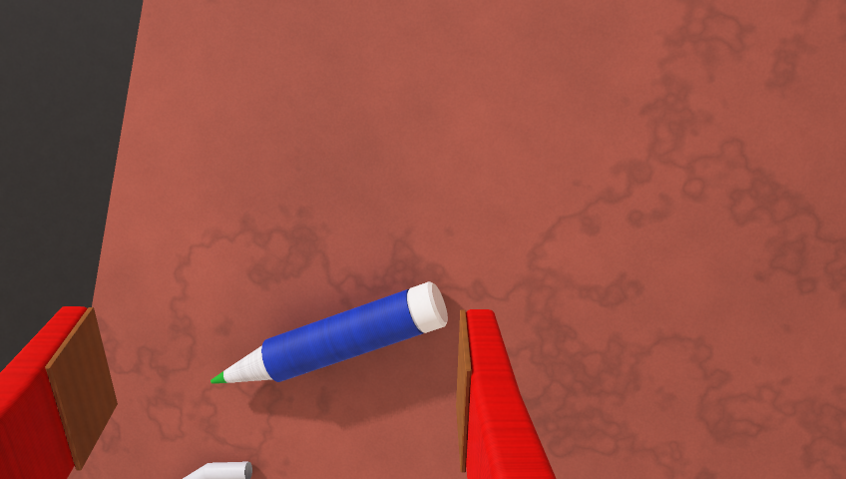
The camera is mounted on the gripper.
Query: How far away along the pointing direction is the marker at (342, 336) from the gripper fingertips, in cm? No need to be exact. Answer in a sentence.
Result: In the gripper's forward direction, the gap from the tips to the marker at (342, 336) measures 8 centimeters.
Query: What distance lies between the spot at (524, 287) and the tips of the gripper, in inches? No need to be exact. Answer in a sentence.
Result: The gap between the jaw tips and the spot at (524, 287) is about 5 inches.
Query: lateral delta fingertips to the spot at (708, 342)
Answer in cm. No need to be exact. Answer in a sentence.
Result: Relative to the jaws, the side-to-side position of the spot at (708, 342) is 12 centimeters right.
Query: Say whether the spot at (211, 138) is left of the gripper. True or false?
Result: true
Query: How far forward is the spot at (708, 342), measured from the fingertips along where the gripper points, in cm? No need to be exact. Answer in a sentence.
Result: For the fingertips to be even with the spot at (708, 342), the arm must advance 8 centimeters.
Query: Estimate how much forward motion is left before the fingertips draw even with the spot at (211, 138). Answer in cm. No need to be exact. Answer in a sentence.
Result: Measured along the approach axis, the fingertips are short of the spot at (211, 138) by 13 centimeters.
